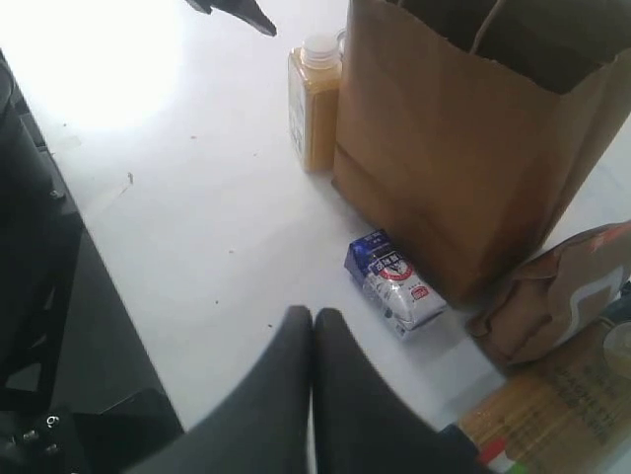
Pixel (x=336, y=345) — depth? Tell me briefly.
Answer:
The camera is 9.5 cm from pixel (x=336, y=345).
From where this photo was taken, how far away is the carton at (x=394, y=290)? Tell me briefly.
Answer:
That's 45.7 cm.
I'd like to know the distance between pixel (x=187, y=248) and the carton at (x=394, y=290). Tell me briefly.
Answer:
Estimated: 23.3 cm.
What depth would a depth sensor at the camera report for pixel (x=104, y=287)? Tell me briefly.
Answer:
Maybe 53.0 cm.
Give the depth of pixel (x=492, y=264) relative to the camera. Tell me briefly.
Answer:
It's 43.3 cm away.
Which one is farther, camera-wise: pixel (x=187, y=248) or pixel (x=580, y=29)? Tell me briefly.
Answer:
Pixel (x=187, y=248) lies farther out.
